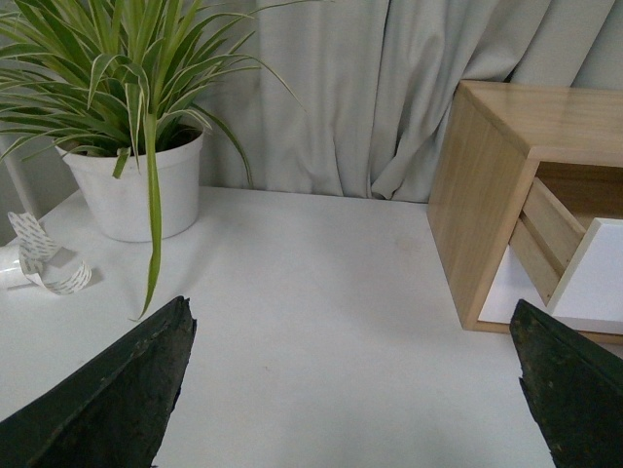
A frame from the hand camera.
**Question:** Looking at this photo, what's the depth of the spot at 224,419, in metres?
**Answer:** Approx. 0.321 m

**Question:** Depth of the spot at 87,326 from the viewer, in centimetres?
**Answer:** Approx. 39.4 cm

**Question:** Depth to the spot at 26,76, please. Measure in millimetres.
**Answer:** Approx. 415 mm

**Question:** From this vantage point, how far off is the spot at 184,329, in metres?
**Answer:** Approx. 0.092 m

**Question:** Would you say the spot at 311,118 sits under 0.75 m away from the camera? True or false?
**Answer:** True

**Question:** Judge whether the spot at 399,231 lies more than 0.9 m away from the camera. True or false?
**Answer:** False

